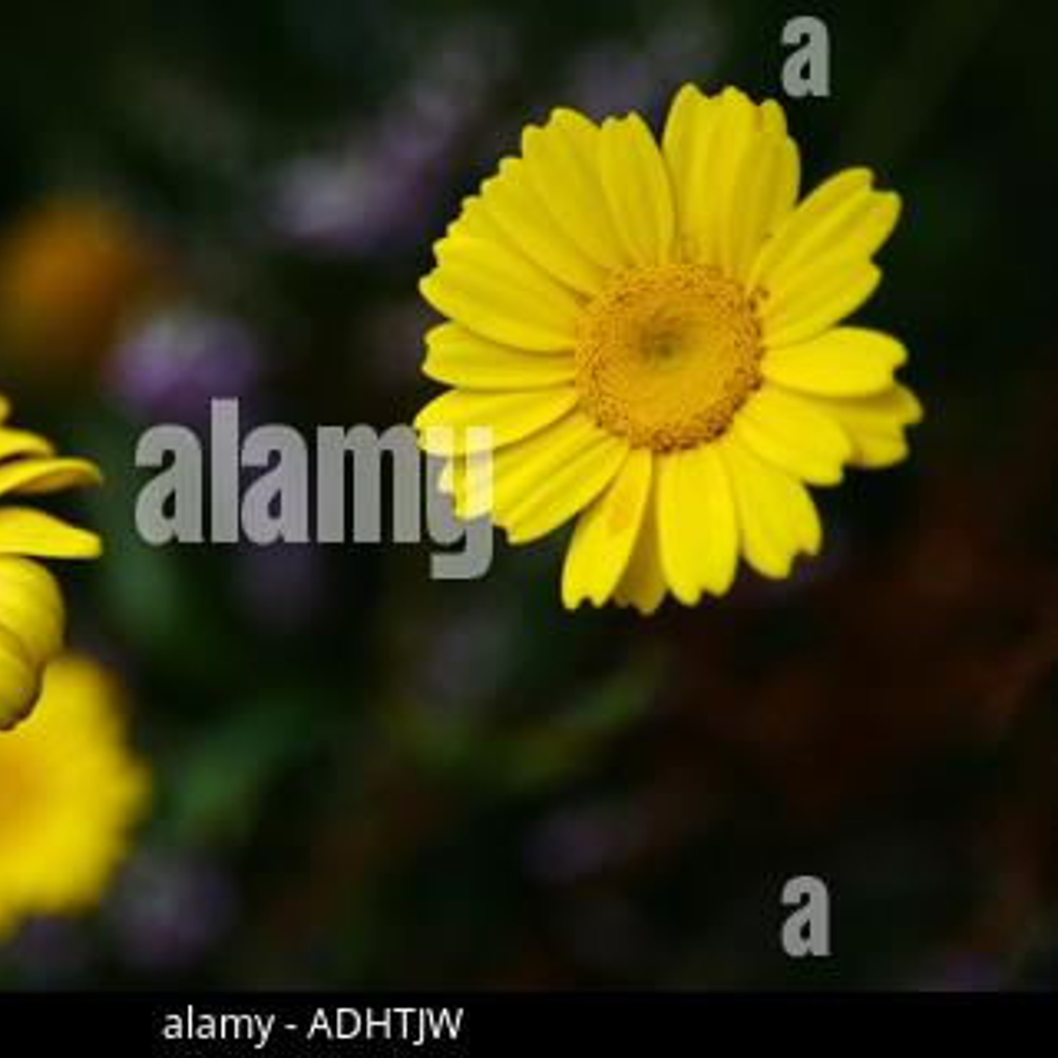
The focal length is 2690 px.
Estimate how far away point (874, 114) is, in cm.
29.9
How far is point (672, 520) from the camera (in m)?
0.193
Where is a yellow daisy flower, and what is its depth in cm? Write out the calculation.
Location: (662, 345)
Edges: (603, 603), (722, 94)
Apparent size = √((722 − 603)² + (603 − 94)²) = 523 px
Actual size ≈ 3.8 cm
Depth = focal length × actual size / apparent size = 2690 × 3.8 / 523 = 19.5 cm
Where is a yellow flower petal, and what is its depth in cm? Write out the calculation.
Location: (729, 176)
Edges: (725, 90), (735, 276)
Apparent size = √((735 − 725)² + (276 − 90)²) = 186 px
Actual size ≈ 1.3 cm
Depth = focal length × actual size / apparent size = 2690 × 1.3 / 186 = 18.8 cm
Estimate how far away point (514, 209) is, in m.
0.194
